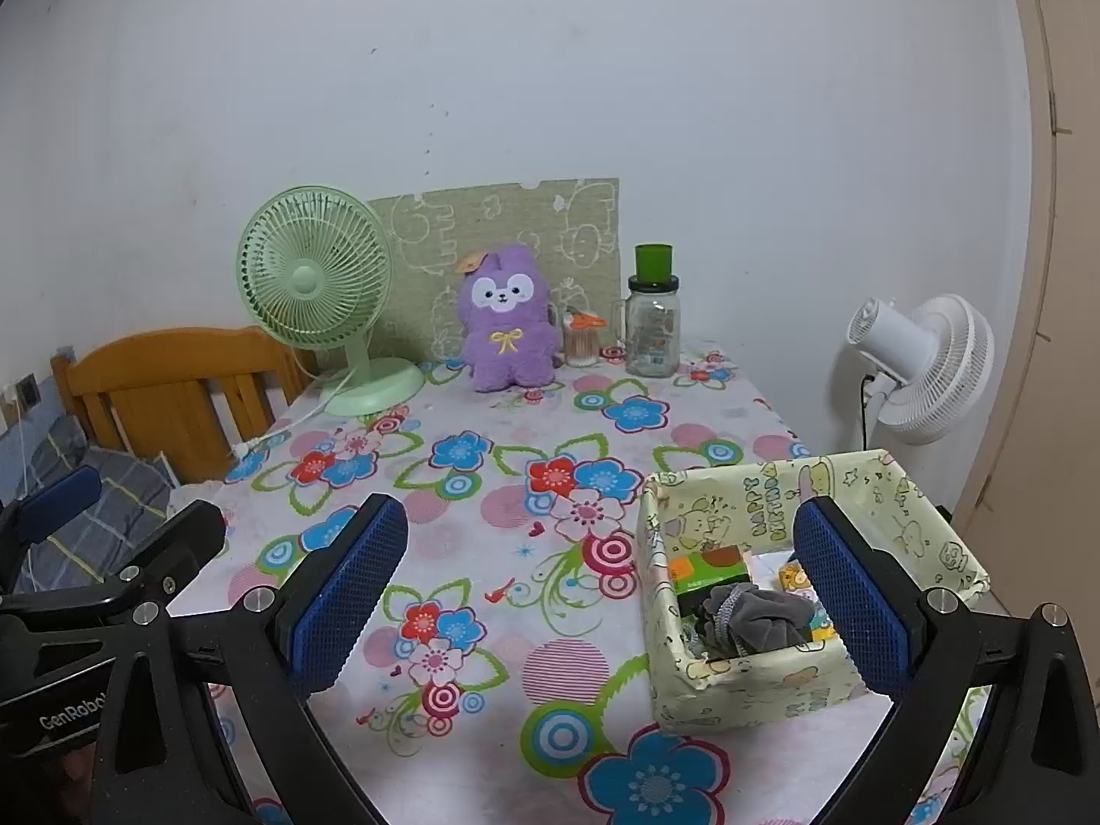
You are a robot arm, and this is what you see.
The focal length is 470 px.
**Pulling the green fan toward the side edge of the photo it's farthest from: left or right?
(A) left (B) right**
B

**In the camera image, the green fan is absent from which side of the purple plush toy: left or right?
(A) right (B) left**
A

